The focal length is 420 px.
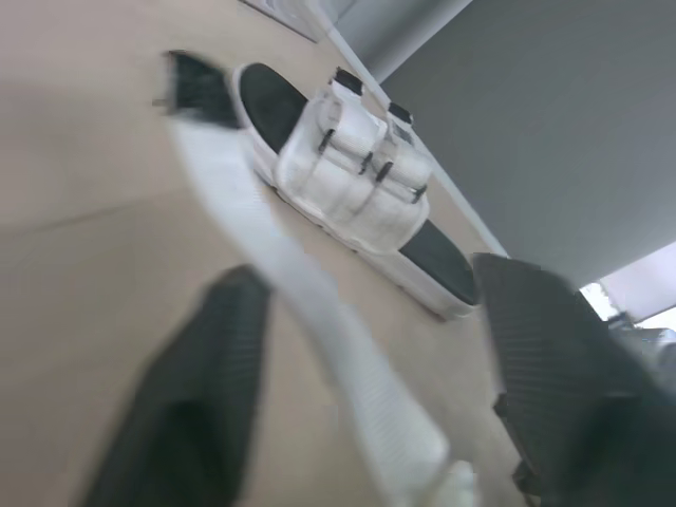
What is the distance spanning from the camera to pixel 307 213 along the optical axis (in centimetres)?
26.5

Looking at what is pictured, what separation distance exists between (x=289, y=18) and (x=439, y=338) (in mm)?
416

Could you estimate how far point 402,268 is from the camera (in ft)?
0.991

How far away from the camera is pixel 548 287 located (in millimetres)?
81

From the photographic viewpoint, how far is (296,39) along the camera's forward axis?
1.804ft

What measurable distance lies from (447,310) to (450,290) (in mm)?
19

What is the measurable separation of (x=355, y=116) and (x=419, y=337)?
0.158 meters

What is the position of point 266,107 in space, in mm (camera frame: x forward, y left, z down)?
(259, 47, -89)

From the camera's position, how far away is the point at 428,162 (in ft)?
0.911

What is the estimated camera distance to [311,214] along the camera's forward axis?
0.266 meters

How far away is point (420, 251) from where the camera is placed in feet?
1.044

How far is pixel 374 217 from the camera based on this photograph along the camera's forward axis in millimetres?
272

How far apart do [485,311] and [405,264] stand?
208mm

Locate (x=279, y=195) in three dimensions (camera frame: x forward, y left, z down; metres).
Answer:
(0.262, 0.039, -0.034)
